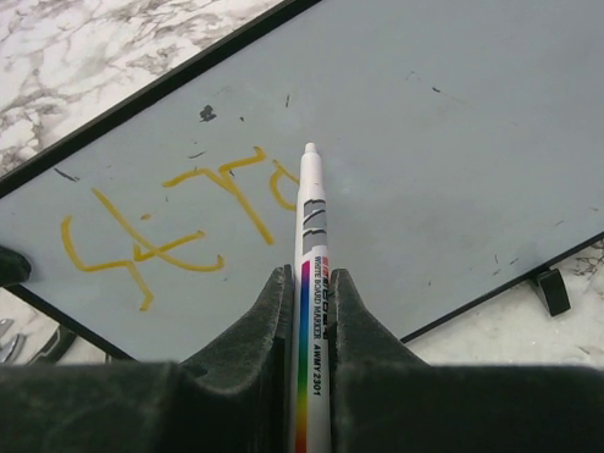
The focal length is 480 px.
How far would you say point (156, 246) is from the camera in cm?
21.6

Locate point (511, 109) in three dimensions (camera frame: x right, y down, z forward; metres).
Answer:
(0.092, -0.052, 0.203)

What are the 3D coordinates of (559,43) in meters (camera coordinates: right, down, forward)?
(0.106, -0.075, 0.186)

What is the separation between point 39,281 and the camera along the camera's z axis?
8.54 inches

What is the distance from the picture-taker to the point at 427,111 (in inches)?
7.74

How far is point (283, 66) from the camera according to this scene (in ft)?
0.577

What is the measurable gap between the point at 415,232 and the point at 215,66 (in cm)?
12.5

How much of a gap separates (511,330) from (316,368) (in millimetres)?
230

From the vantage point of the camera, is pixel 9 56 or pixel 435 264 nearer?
pixel 435 264

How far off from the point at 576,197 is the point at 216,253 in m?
0.189

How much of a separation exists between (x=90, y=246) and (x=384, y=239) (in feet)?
0.440

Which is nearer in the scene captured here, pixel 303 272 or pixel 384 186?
pixel 303 272

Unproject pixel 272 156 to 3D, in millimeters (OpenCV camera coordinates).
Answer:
(-12, -29, 198)

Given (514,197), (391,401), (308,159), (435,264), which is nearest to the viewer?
(391,401)

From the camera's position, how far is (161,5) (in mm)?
575

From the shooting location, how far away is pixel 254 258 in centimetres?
22.9

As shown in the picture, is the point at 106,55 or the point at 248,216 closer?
the point at 248,216

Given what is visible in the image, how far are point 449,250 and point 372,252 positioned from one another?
44 mm

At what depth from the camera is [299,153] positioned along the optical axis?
0.652ft

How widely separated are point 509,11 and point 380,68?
54mm

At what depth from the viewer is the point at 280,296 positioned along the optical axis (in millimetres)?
122

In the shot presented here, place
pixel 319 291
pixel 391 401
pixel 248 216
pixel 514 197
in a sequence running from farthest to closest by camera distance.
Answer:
pixel 514 197 → pixel 248 216 → pixel 319 291 → pixel 391 401

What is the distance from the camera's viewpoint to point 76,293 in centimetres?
22.4
